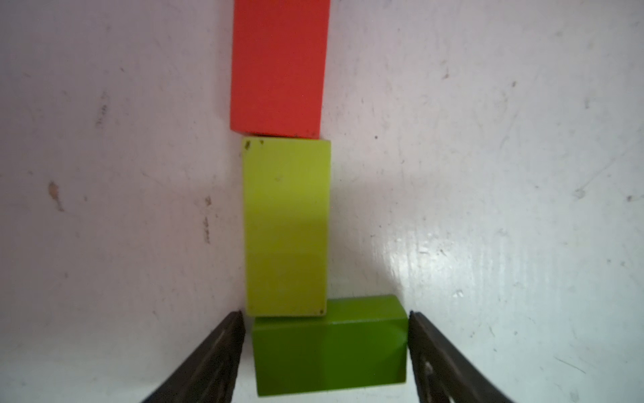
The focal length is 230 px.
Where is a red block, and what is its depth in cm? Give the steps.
Position in the image: (280, 30)
Opposite edges: (232, 63), (324, 69)
Size in the image = √((324 − 232)² + (69 − 63)²) = 92 px
Actual size ≈ 2.9 cm
Distance = focal length × actual size / size in the image = 230 × 2.9 / 92 = 7.2 cm
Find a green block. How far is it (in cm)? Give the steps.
Position in the image: (340, 350)
Opposite edges: (253, 351), (406, 337)
Size in the image = √((406 − 253)² + (351 − 337)²) = 154 px
Actual size ≈ 5.8 cm
Distance = focal length × actual size / size in the image = 230 × 5.8 / 154 = 8.7 cm
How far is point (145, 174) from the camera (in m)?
0.085
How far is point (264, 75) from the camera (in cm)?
7.1
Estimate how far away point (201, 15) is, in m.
0.079
